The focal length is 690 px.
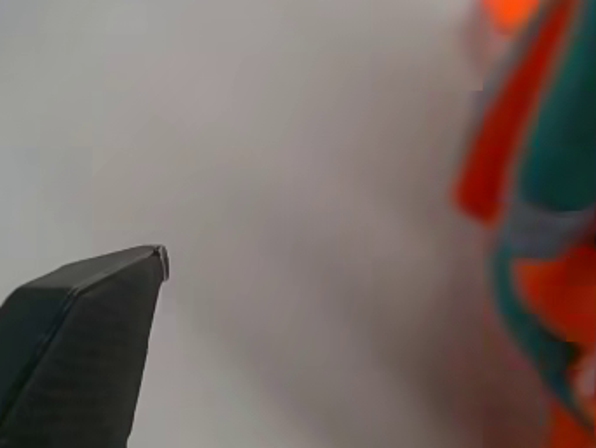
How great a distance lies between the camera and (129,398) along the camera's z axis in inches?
3.61

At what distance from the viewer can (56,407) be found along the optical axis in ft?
0.226

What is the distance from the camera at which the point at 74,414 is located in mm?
72

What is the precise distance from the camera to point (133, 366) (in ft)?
0.303

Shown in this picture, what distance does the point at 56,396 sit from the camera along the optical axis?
0.069 meters
